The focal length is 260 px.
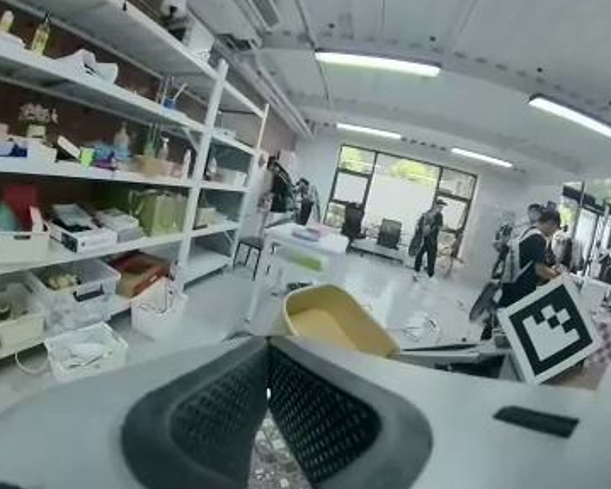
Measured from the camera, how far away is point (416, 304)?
353.1 cm

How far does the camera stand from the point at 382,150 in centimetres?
558.2

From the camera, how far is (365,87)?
3.566 m

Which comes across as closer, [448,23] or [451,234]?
[448,23]

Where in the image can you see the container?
(334, 319)

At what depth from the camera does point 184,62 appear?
1.364 m

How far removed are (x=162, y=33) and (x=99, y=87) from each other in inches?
20.81

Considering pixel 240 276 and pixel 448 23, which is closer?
pixel 448 23

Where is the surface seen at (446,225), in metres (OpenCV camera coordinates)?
(3.372, -0.384, 5.882)

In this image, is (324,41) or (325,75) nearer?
(324,41)

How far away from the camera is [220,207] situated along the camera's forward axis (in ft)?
9.535

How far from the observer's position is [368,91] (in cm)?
367.6

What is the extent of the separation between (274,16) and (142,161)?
183.1 cm

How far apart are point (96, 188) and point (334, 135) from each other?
514.6 centimetres

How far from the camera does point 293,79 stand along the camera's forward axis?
3691 millimetres

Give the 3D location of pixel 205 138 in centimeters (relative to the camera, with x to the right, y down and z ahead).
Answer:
(-75.0, -79.7, 173.7)

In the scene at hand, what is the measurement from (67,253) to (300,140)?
217.30 inches

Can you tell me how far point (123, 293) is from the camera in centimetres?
146.9
